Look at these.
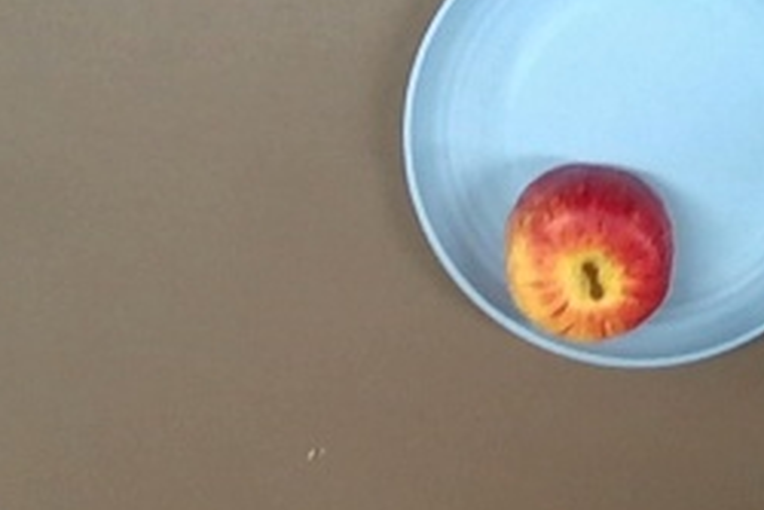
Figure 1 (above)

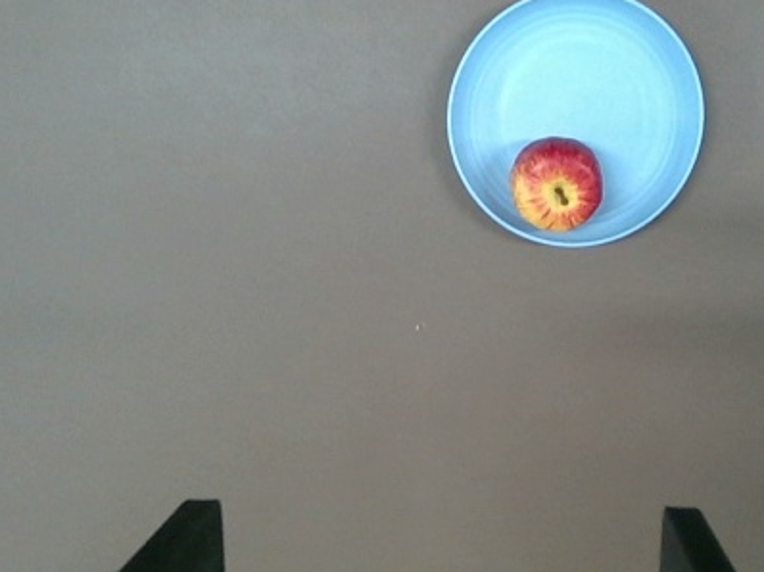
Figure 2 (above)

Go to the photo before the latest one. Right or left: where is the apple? Right
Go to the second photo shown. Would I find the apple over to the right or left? Right
